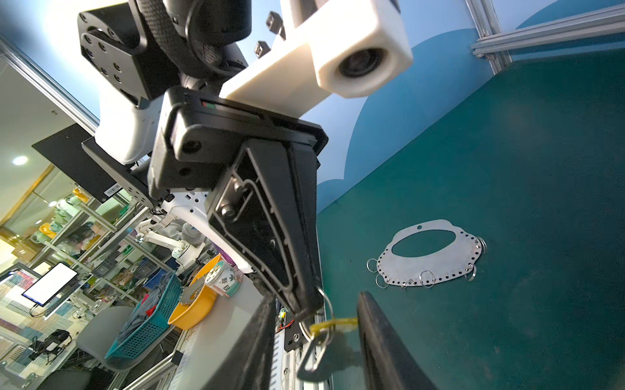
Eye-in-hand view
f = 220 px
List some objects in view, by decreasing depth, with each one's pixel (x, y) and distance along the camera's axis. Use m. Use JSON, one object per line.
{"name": "gray chair", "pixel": [96, 339], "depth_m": 1.022}
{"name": "teal plastic basket", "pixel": [157, 323], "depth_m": 0.970}
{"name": "white perforated plate", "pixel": [455, 260], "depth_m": 0.336}

